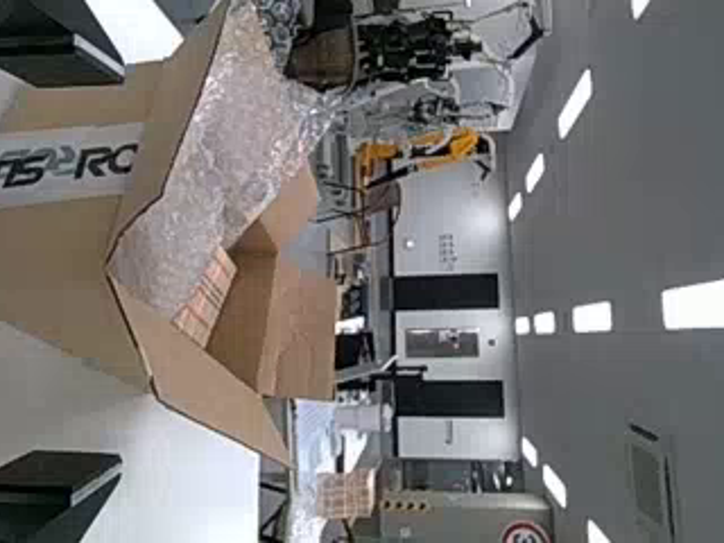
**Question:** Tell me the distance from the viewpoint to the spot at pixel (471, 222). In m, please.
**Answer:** 9.778 metres.

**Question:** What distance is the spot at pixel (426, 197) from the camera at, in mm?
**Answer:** 10088 millimetres.

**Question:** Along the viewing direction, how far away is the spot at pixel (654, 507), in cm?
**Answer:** 377.9 centimetres.

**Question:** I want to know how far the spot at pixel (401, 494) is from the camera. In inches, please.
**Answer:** 317.5 inches.

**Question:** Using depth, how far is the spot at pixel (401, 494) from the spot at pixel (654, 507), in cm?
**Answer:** 493.9 centimetres.

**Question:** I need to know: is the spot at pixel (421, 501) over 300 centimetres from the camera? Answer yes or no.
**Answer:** Yes.

